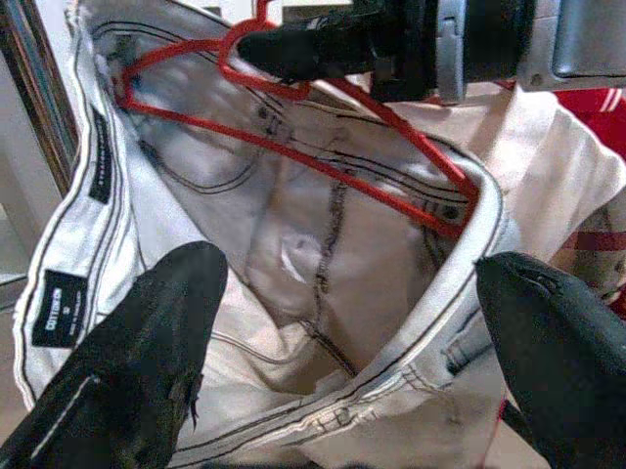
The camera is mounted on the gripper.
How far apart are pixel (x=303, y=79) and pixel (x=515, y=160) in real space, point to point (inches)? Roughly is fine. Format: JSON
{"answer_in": 7}
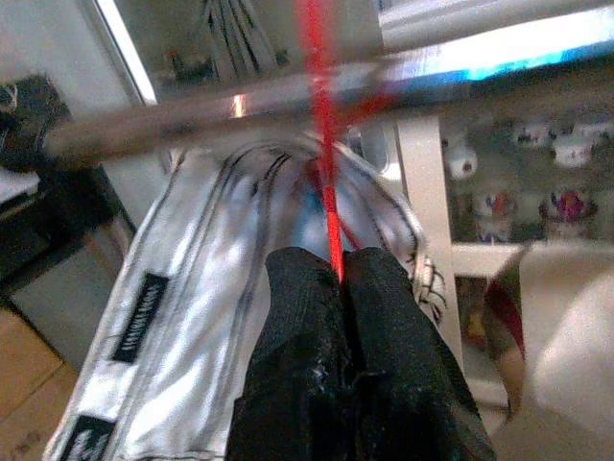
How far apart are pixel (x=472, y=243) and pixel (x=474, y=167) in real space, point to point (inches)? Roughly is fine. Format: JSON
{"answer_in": 5}
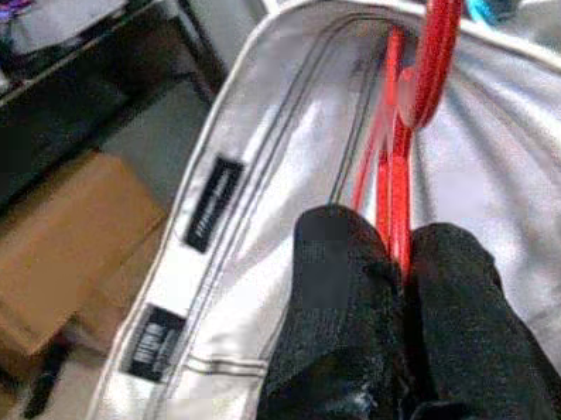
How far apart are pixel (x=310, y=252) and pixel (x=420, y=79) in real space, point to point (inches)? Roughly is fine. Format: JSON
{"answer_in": 1}
